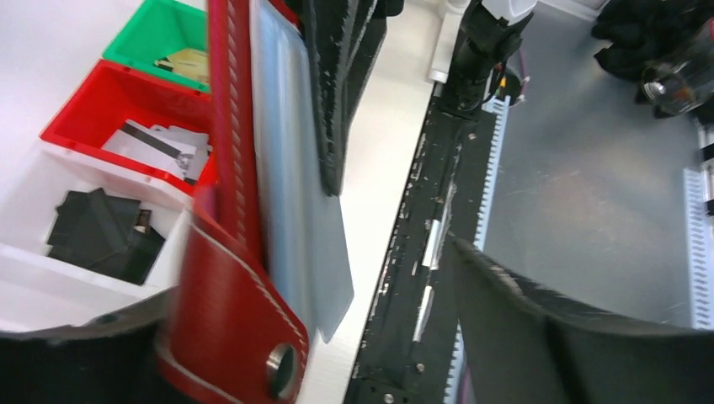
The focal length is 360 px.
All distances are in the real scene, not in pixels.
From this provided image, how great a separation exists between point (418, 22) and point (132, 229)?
1.843 ft

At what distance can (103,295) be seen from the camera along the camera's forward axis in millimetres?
412

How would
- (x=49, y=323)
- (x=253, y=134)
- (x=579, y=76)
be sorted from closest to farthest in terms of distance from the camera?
1. (x=253, y=134)
2. (x=49, y=323)
3. (x=579, y=76)

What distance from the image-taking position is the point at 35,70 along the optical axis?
0.49m

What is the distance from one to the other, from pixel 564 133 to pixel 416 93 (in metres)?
0.27

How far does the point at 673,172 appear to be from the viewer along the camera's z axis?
2.070 ft

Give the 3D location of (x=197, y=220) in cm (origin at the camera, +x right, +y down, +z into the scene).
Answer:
(-3.0, 0.3, 6.5)

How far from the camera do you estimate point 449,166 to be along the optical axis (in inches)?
21.83

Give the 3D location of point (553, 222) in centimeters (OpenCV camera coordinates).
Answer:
(29.0, 3.0, 55.1)

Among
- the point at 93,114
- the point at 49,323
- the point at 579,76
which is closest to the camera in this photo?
the point at 49,323

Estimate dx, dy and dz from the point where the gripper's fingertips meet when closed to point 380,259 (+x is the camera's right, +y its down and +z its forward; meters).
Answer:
(0.025, 0.056, 0.336)

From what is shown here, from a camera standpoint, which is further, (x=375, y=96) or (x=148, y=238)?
(x=375, y=96)

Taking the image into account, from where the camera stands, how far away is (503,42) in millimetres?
513

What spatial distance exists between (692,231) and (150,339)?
2.570 feet

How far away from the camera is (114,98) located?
0.46 m

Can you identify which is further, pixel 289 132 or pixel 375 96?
pixel 375 96

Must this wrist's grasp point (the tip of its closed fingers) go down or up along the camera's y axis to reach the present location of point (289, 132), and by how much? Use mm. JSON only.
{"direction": "up", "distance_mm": 35}

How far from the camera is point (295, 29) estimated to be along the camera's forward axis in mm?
101

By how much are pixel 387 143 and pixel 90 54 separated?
0.45 meters

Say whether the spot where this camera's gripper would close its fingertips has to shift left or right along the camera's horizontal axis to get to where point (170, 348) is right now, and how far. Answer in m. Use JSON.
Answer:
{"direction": "left", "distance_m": 0.034}

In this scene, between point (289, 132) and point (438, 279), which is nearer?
point (289, 132)

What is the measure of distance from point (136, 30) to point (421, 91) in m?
0.41

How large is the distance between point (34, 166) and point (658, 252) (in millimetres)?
839

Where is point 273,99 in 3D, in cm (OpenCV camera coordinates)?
(-2.0, -2.3, 8.1)

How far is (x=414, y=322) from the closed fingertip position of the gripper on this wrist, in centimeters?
34.7

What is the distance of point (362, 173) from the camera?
0.53 m

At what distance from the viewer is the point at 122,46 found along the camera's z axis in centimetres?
44.6
